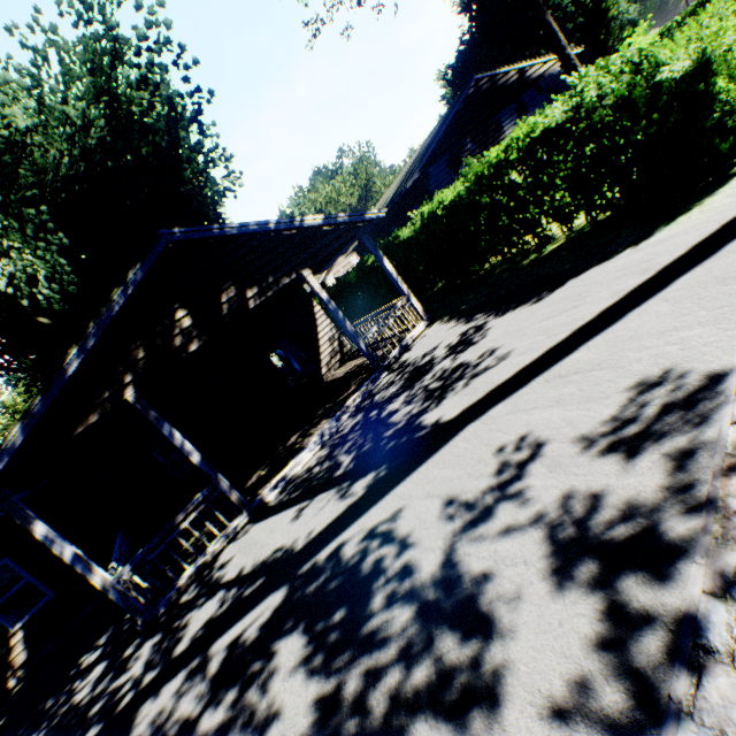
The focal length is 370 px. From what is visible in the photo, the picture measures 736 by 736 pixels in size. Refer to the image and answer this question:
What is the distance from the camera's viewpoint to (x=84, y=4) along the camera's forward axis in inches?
490

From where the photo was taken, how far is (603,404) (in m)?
4.04

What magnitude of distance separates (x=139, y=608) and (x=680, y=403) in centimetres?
898

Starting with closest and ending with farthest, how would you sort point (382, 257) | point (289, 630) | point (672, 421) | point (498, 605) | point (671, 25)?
point (498, 605), point (672, 421), point (289, 630), point (382, 257), point (671, 25)

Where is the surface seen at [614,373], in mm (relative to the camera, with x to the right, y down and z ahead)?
(2901, 61, 4328)

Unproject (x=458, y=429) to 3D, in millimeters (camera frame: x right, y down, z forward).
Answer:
(1366, 931, 5566)

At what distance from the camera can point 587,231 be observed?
9.15 meters

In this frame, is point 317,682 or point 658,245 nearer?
point 317,682

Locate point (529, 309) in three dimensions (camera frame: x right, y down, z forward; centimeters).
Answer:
(330, -119, 751)

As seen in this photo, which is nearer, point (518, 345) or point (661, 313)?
point (661, 313)

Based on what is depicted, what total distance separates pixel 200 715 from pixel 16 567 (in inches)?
362

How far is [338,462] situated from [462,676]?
4.97 meters

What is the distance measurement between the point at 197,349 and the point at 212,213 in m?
15.0

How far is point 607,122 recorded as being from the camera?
22.5ft

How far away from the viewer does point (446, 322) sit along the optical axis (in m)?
10.7

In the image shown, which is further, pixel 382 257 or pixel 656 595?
pixel 382 257

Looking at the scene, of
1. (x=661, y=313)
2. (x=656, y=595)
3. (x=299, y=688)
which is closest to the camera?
(x=656, y=595)

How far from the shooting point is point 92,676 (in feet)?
22.6

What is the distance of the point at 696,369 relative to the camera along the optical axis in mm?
3607

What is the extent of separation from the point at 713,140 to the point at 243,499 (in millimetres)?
11070

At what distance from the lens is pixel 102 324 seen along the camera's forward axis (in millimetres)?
6875

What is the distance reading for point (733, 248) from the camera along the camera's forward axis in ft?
15.7

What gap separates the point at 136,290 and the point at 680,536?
9154mm
